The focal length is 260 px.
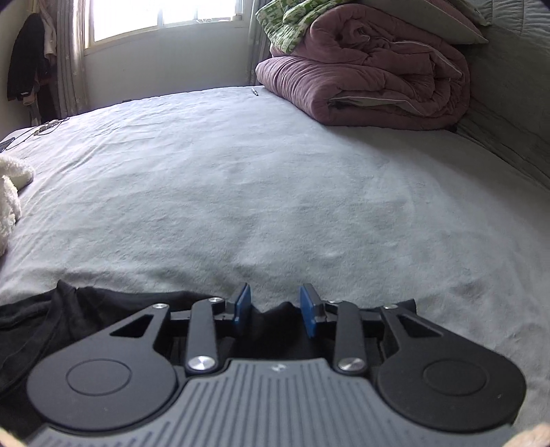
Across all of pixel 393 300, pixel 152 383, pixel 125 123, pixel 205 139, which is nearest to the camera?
pixel 152 383

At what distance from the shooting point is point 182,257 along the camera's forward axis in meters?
0.181

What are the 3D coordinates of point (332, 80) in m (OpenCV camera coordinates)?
(0.112, -0.298, 0.448)

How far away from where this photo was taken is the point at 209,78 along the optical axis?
1.755 m

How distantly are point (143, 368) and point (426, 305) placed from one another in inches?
6.62

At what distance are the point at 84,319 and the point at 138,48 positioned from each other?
225.6cm

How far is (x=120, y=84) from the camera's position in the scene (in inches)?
62.07

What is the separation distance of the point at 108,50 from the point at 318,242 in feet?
7.756

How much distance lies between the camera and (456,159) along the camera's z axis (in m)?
0.383

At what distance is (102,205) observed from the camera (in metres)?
0.234

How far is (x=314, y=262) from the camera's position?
0.183 metres

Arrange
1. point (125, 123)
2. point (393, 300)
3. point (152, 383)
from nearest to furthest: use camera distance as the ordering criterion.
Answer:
1. point (152, 383)
2. point (393, 300)
3. point (125, 123)

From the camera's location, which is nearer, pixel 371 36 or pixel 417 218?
pixel 417 218

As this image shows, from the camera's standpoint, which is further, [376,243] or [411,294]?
[376,243]

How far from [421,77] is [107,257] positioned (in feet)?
2.353

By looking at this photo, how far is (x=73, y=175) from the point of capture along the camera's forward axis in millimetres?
302

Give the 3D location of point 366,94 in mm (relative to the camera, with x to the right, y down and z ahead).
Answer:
(195, -290, 477)

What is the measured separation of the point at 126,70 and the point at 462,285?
2363mm

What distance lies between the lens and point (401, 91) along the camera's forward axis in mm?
488

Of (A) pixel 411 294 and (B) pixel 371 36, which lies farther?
(B) pixel 371 36

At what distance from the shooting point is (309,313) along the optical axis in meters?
0.102

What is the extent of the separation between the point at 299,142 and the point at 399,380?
14.75 inches

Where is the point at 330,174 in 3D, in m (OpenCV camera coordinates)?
(0.063, -0.063, 0.294)
